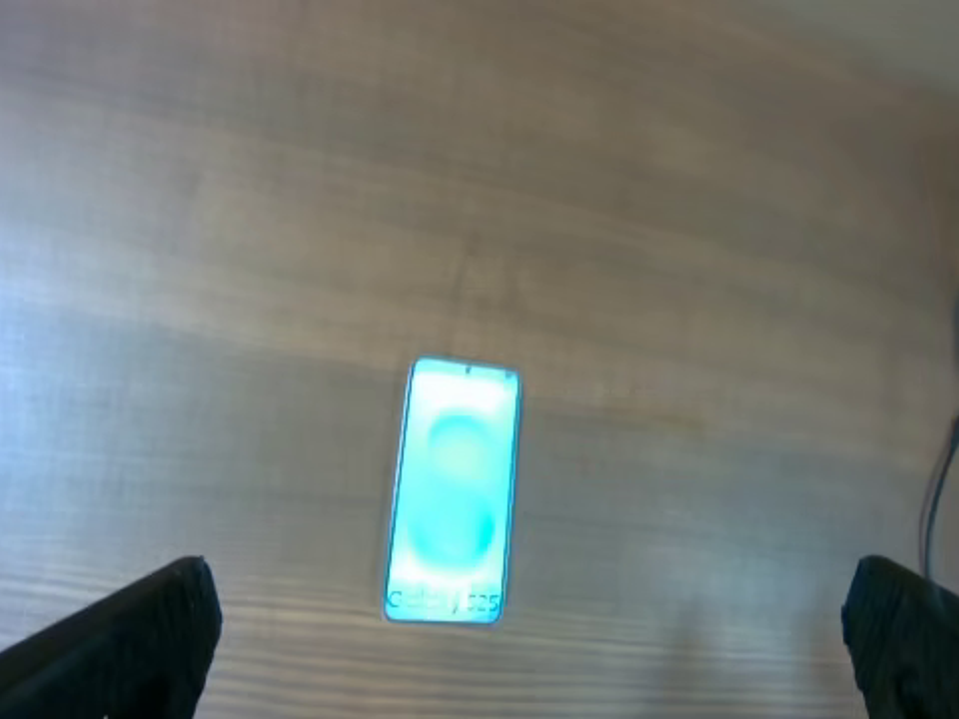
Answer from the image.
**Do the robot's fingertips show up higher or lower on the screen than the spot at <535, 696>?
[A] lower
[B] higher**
[B]

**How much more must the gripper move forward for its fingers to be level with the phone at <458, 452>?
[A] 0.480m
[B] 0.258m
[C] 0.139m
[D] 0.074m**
[B]

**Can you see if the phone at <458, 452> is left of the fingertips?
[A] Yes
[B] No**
[A]

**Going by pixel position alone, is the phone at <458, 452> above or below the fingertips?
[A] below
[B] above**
[B]

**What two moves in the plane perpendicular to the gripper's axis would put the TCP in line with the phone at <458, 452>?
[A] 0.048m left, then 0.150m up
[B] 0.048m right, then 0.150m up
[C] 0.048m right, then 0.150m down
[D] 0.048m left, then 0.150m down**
[D]

